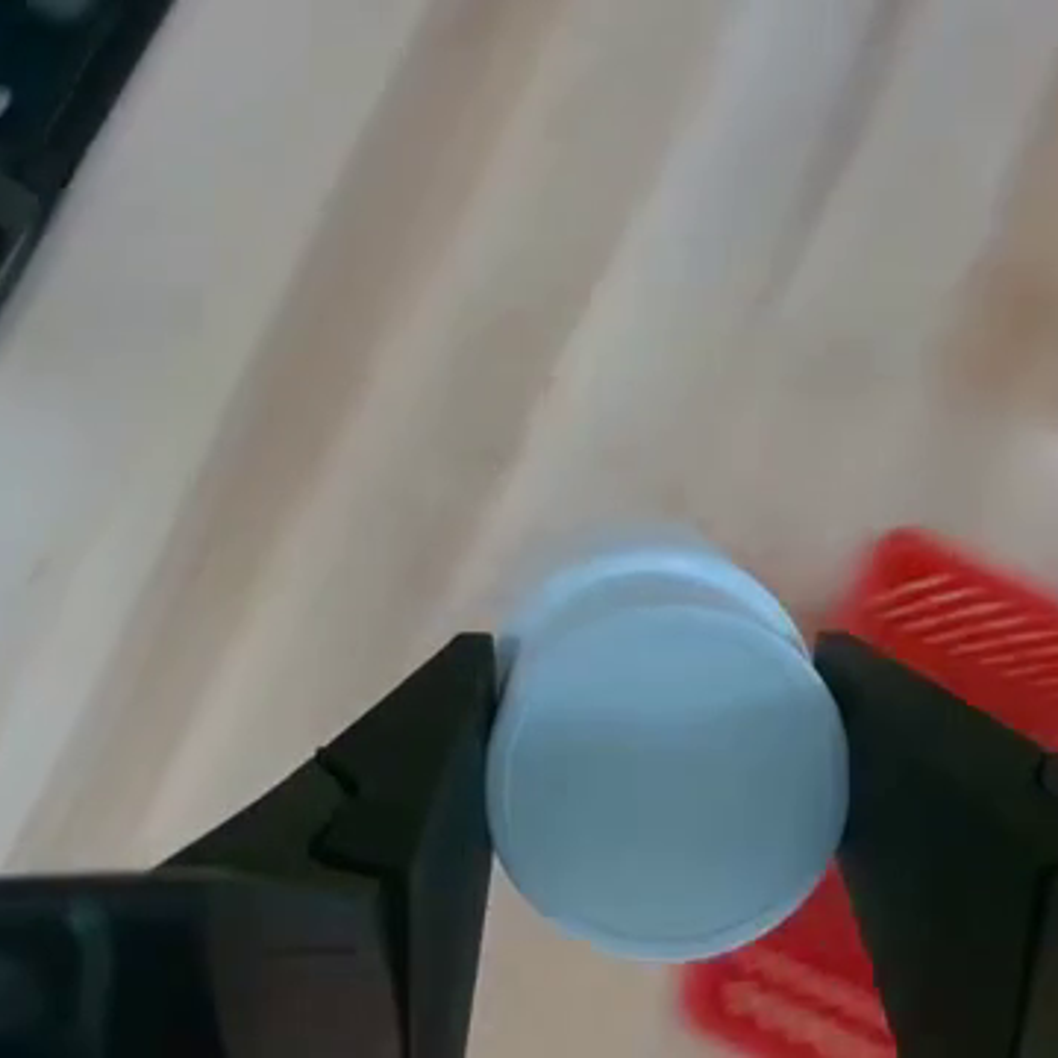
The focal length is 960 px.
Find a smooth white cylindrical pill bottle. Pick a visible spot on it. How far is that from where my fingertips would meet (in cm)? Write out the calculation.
Where the fingertips would meet: pixel (677, 691), depth ≈ 10.9 cm
Smooth white cylindrical pill bottle: pixel (662, 747), depth ≈ 9.3 cm
Ahead = object depth − fingertip depth = 9.3 − 10.9 = -1.6 cm
Right of the fingertips ≈ -0.3 cm
Down from the fingertips ≈ 0.3 cm
Distance = √(ahead² + right² + down²) = √((-1.6)² + (-0.3)² + 0.3²) = 1.7 cm
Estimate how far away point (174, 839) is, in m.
0.244
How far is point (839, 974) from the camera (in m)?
0.213
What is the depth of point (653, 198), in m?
0.264
